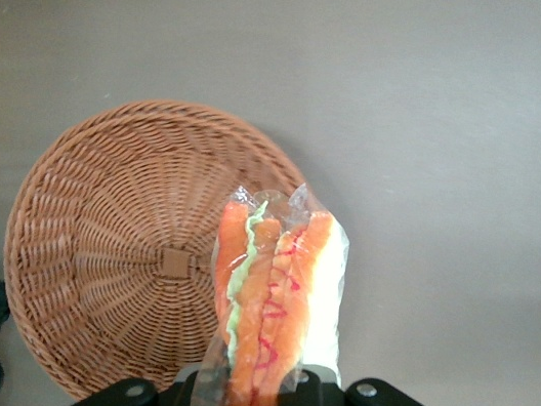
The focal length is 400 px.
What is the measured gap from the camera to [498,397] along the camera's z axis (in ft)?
1.235

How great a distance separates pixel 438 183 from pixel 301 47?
18.3 cm

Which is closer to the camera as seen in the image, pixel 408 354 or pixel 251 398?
pixel 251 398

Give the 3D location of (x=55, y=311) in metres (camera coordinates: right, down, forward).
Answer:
(-0.203, 0.103, 0.384)

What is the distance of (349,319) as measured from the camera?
38.9cm

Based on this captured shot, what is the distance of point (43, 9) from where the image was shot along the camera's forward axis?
1.333 ft

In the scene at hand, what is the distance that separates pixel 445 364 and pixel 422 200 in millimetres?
167

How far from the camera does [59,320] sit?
15.08 inches

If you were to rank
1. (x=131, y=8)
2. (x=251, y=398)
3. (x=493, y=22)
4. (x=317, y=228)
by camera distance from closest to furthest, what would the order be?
(x=251, y=398) → (x=317, y=228) → (x=493, y=22) → (x=131, y=8)

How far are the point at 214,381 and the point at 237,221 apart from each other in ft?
0.281

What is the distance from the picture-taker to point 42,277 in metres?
0.381

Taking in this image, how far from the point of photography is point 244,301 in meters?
0.136

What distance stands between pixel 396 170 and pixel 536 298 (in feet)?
0.614

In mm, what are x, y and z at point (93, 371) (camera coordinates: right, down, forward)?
(-166, 159, 378)

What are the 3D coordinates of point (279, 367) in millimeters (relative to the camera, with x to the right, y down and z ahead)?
(3, 47, 112)

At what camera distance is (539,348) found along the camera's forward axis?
370mm

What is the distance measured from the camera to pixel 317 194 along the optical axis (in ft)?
1.265

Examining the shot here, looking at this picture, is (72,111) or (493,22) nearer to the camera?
(493,22)

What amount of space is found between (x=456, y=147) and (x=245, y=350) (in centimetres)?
32.7

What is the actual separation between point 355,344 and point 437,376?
89mm

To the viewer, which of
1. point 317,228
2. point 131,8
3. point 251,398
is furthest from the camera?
point 131,8

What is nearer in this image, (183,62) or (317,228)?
(317,228)

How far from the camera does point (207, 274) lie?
38.4 centimetres
